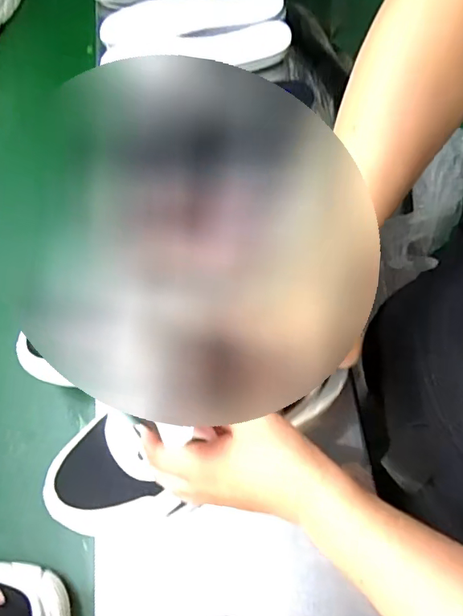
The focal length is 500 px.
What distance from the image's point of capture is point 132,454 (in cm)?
38.1

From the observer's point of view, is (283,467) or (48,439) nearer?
(283,467)

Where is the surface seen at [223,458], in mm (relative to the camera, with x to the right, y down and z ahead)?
(-5, 90, 297)

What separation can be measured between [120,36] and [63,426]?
0.478m

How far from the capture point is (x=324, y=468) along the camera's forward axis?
28.3 centimetres

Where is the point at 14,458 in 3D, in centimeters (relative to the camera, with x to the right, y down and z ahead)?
(-21.4, 14.8, 47.9)

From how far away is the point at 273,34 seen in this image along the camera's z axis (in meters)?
0.592

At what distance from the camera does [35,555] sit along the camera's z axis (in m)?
0.437

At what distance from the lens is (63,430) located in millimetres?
476

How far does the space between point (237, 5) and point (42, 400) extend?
0.519m

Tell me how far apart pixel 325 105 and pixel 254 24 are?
0.478m

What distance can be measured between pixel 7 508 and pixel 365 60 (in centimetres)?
46.6

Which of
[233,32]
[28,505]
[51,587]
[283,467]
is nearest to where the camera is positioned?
[283,467]

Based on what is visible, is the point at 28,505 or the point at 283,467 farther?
the point at 28,505

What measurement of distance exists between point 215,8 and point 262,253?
0.309 metres

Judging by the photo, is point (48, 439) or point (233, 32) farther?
point (233, 32)

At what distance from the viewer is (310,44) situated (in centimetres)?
100.3

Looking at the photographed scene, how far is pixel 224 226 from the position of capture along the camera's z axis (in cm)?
66.3

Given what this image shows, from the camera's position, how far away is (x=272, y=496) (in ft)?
0.946

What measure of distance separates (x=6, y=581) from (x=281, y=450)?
27.9cm

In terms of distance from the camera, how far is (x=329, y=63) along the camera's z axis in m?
1.000

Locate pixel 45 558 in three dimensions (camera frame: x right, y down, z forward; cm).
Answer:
(-16.7, 22.5, 43.8)

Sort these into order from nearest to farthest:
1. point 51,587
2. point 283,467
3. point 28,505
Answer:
point 283,467 → point 51,587 → point 28,505
